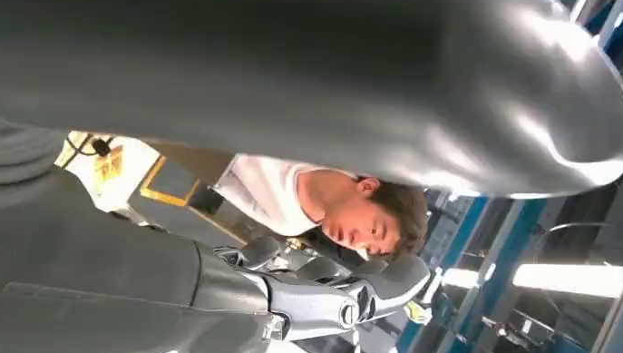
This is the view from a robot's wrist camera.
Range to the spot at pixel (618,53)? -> roughly 406.5 cm
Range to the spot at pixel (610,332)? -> roughly 198.7 cm
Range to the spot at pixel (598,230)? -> roughly 303.7 cm
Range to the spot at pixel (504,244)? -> roughly 385.3 cm
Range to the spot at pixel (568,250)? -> roughly 326.8 cm
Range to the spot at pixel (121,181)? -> roughly 67.5 cm
